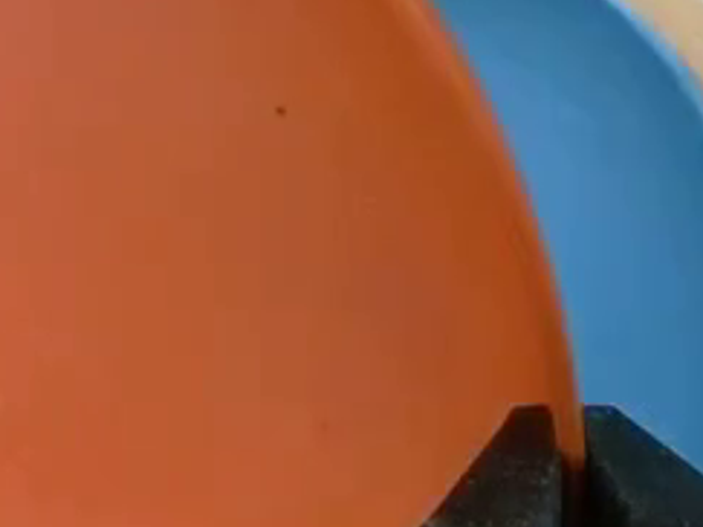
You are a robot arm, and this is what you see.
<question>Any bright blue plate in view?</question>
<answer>Yep</answer>
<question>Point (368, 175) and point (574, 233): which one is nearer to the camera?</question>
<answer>Point (368, 175)</answer>
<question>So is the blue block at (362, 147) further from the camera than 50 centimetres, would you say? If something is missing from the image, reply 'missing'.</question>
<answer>missing</answer>
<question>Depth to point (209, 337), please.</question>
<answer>14 centimetres</answer>
